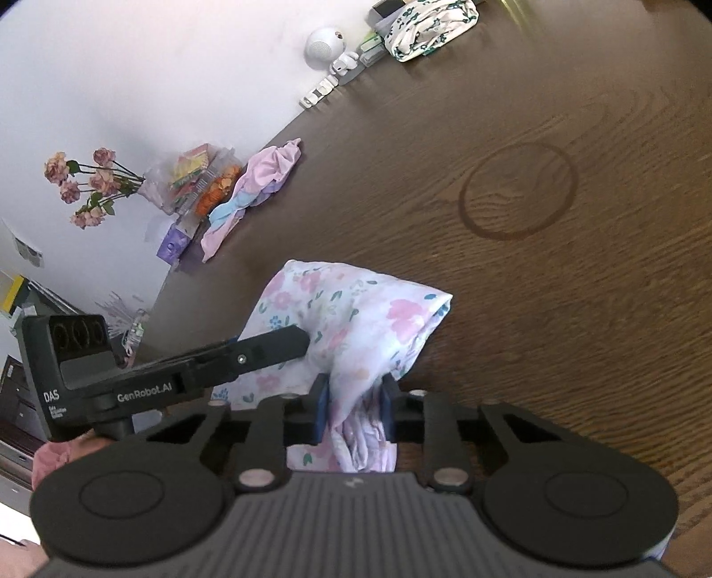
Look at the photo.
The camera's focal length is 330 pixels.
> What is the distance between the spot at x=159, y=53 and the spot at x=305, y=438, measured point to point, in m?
around 0.974 meters
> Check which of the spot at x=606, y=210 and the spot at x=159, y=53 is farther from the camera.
the spot at x=159, y=53
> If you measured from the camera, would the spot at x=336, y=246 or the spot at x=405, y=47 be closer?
the spot at x=336, y=246
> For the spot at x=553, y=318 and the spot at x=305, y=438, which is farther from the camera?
the spot at x=553, y=318
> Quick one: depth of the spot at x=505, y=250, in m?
around 0.162 meters
